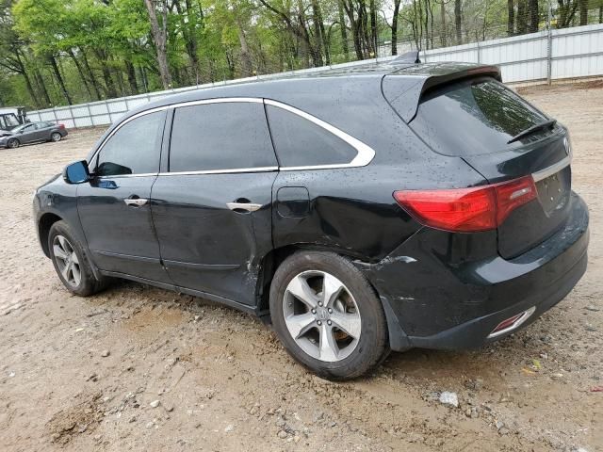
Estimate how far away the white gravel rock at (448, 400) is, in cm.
259.2
